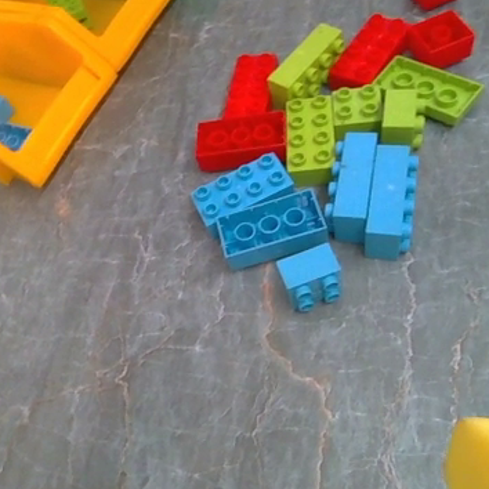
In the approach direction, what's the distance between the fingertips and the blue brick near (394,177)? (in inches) 9 in.
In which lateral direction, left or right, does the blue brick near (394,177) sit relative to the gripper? Right.
